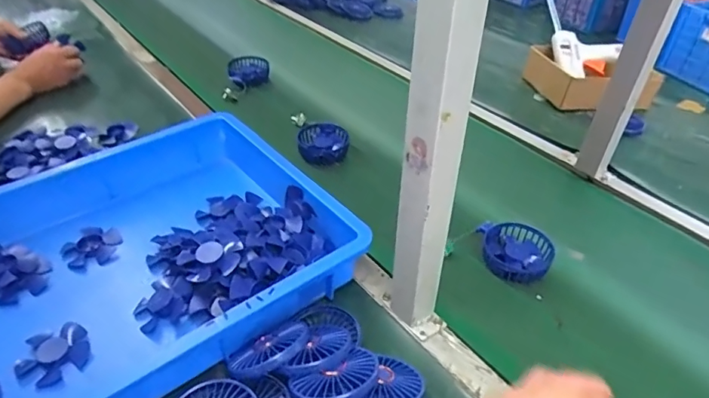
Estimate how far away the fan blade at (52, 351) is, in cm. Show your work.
Edge pixels: (14, 372), (89, 341)
Actual span ~ 8.7 cm
Span in pixels = sqrt((89 - 14)**2 + (372 - 341)**2) = 81 px
Focal length ~ 490 px
Depth = focal length * actual span / span in pixels = 490 * 8.7 / 81 = 52.6 cm
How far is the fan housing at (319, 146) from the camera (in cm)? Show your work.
Edge pixels: (297, 143), (349, 143)
Actual span ~ 9.3 cm
Span in pixels = 349 - 297 = 52 px
Depth = focal length * actual span / span in pixels = 490 * 9.3 / 52 = 87.6 cm
